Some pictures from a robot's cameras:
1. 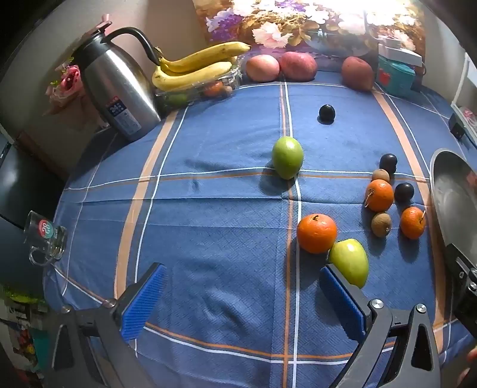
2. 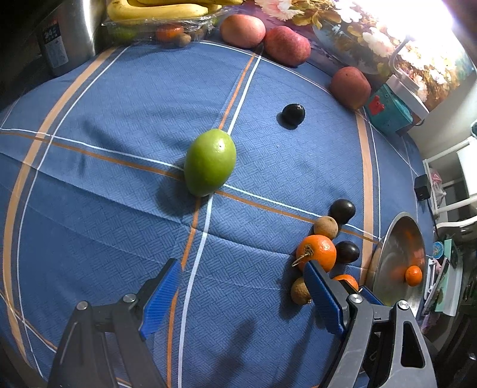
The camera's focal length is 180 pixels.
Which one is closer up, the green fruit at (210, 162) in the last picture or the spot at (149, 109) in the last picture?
Should be the green fruit at (210, 162) in the last picture.
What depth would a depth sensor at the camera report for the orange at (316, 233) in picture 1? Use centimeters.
15.0 centimetres, roughly.
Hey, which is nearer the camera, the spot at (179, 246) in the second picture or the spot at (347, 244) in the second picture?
It looks like the spot at (179, 246) in the second picture is nearer.
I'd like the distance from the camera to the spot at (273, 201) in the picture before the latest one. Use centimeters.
20.4 centimetres.
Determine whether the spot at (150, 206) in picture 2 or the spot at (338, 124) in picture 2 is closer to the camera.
The spot at (150, 206) in picture 2 is closer to the camera.
